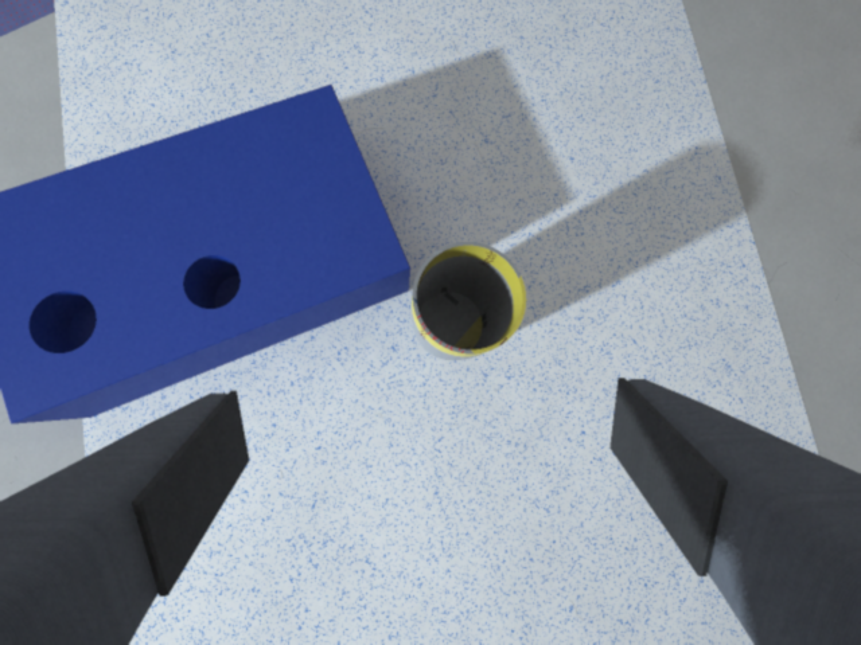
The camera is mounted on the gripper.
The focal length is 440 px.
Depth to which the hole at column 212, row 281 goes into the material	3.0 centimetres
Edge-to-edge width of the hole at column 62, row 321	2.4 centimetres
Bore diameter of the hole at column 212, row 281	2.2 centimetres
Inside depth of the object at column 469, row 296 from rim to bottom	6.3 centimetres
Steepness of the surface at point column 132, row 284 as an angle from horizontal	0 degrees
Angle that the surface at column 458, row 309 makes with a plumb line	90 degrees
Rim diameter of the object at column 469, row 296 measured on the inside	3.7 centimetres
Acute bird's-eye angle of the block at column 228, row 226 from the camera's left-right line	23 degrees
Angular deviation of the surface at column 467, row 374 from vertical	90 degrees
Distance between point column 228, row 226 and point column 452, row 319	10.7 centimetres
